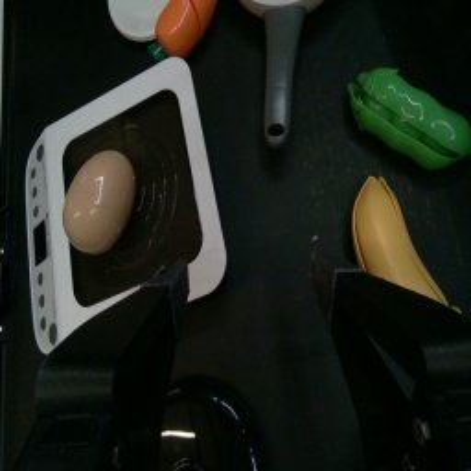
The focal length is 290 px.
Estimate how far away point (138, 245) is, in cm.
22.1
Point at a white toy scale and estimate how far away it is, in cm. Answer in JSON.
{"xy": [76, 140], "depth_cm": 24.5}
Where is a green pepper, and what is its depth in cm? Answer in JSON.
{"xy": [414, 114], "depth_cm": 18.8}
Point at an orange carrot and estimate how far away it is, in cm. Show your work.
Location: (186, 19)
Edge pixels: (155, 28), (206, 28)
Size in the image = 206 - 155 = 51 px
True size ≈ 4.4 cm
Depth = focal length * true size / size in the image = 290 * 4.4 / 51 = 25.0 cm
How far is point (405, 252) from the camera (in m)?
0.174
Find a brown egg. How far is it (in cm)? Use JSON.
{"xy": [98, 199], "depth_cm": 19.8}
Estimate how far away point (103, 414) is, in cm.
7.0
